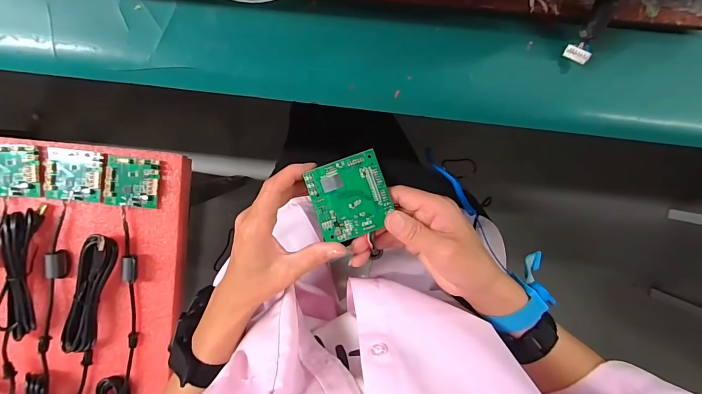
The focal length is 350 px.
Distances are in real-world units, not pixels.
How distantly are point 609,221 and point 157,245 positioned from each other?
138.7 centimetres

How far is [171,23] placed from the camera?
0.218 m

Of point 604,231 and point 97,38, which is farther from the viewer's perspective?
point 604,231

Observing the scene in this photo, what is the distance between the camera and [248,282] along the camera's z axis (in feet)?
0.899

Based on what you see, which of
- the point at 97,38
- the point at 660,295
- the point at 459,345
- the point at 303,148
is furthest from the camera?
the point at 660,295

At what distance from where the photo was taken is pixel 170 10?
218 mm

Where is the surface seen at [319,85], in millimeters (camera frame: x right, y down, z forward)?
(-21, -75, 235)

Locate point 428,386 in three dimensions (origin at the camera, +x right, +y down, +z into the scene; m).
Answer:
(0.051, 0.124, 0.230)

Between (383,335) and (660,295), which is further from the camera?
(660,295)

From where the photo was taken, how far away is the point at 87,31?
0.215 metres

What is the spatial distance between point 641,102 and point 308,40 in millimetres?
266

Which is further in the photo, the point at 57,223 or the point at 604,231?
the point at 604,231

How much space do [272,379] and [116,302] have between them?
324 millimetres

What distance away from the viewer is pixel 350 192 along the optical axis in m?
0.270

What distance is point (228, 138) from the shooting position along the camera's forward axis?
0.966 meters

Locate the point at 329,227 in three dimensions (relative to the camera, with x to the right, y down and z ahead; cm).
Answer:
(-1.6, 2.3, 26.8)

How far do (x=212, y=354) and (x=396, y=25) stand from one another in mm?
286

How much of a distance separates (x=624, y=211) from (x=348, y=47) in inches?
52.78

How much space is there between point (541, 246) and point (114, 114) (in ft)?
5.200

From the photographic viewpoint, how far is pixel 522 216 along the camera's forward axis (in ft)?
5.038

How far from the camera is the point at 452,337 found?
259 millimetres

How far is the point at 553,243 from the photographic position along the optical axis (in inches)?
56.78

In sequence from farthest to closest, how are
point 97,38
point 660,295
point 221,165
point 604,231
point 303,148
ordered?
point 604,231, point 660,295, point 221,165, point 303,148, point 97,38
